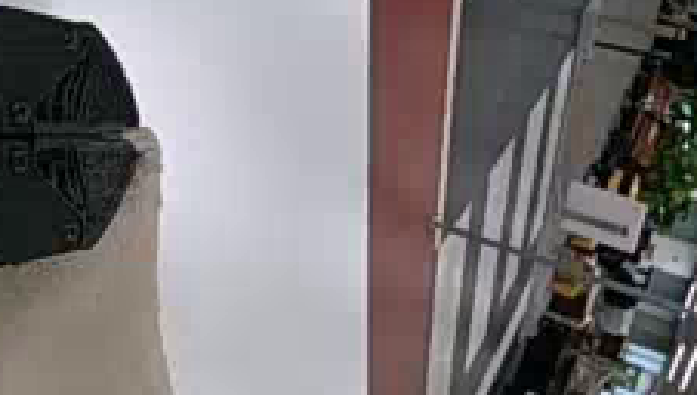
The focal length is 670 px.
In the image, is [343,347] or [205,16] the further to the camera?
[343,347]

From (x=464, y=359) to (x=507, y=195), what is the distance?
4.771 feet

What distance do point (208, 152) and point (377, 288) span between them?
116.27 inches

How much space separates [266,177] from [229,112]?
89 millimetres

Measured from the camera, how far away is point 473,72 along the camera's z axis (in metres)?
3.78

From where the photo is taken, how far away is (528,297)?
27.173 feet

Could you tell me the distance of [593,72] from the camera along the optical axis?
7804 mm

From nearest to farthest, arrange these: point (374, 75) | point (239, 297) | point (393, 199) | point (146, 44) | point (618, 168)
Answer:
point (146, 44), point (239, 297), point (374, 75), point (393, 199), point (618, 168)

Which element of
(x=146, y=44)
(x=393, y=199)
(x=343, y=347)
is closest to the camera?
(x=146, y=44)

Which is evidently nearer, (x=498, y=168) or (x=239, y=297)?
(x=239, y=297)

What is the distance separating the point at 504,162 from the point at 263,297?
4682 millimetres

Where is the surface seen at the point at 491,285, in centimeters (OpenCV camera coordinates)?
(127.8, 77.3, 602.6)

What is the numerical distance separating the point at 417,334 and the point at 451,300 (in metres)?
0.61

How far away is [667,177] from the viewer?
10.26m

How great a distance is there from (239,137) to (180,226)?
82 millimetres

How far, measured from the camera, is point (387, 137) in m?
2.90

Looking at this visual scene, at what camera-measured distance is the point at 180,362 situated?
0.55m

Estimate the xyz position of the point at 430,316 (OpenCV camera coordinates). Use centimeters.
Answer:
(53.7, 77.1, 446.6)

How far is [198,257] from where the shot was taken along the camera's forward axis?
1.724ft

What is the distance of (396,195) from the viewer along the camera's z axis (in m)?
3.22

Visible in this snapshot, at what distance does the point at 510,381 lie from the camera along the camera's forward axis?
28.759 feet

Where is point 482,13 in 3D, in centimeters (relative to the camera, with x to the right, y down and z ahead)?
(74.4, -101.9, 361.9)

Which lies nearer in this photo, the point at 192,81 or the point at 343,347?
the point at 192,81
